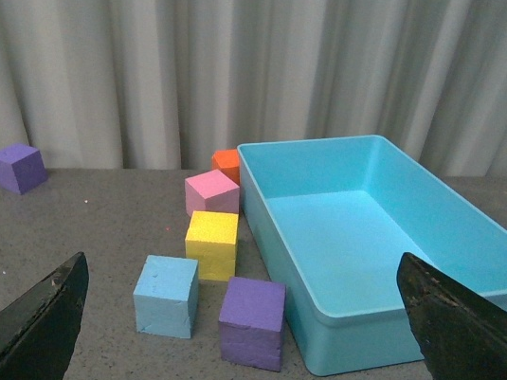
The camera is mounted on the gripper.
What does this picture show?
Several colourful blocks sit on a dark surface beside an open light-blue bin, with a pale curtain behind and dark gripper fingers at the edges.
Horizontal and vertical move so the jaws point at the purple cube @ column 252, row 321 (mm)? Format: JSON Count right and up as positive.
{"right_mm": 35, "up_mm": -214}
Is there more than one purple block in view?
Yes, there is more than one purple block.
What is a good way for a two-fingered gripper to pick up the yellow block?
Gently squeeze two opposite sides.
